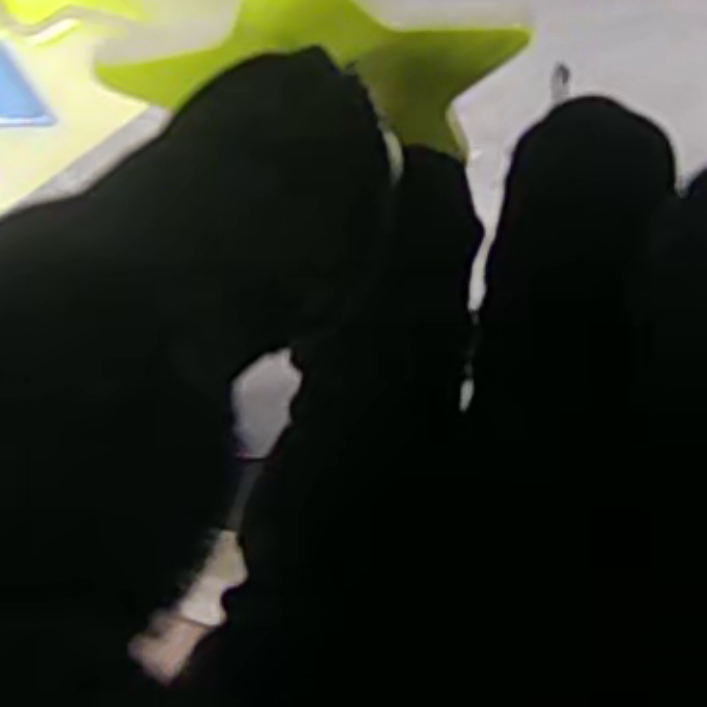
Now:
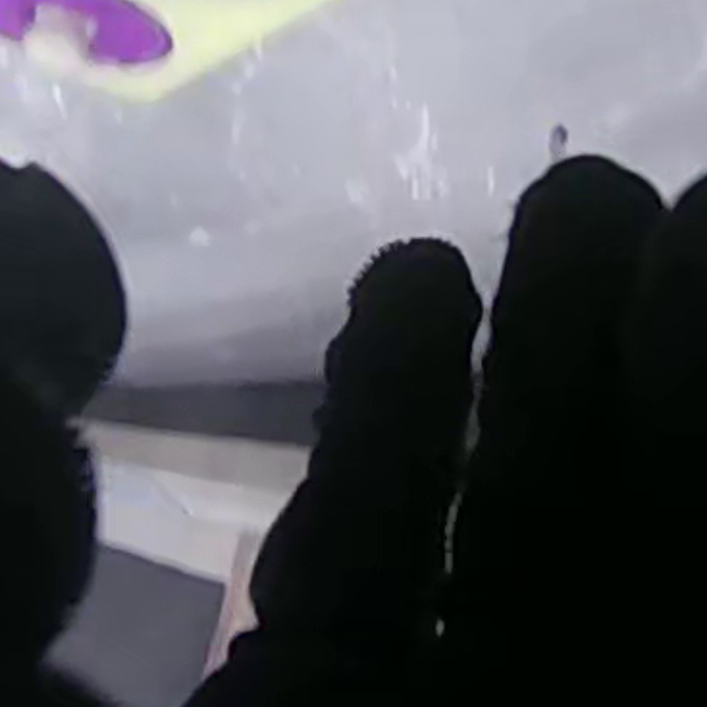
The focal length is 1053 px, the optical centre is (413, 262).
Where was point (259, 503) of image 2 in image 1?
hidden
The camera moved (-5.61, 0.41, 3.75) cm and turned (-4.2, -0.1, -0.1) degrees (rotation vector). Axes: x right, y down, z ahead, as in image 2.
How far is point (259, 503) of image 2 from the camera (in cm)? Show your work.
Match in image 1: hidden, so can't triangulate
Estimated depth ≈ 66.5 cm
